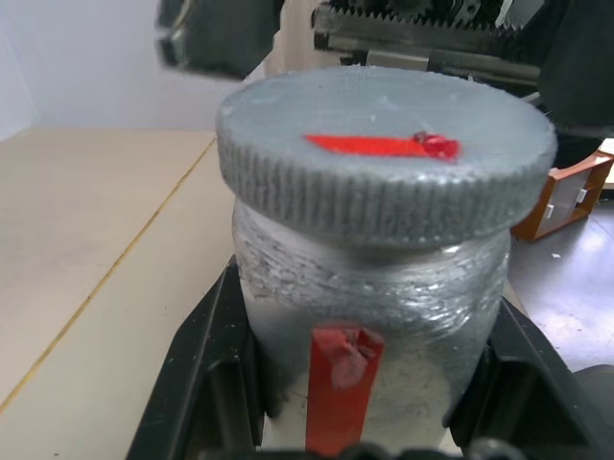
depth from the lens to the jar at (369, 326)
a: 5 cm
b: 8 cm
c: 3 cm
a
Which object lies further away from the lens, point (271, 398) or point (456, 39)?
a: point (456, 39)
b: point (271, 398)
a
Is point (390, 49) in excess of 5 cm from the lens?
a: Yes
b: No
a
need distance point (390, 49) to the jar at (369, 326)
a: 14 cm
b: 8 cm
b
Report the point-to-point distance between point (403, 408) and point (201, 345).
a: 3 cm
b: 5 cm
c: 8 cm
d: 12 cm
a
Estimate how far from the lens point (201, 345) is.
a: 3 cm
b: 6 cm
b
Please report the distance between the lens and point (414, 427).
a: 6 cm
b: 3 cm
a
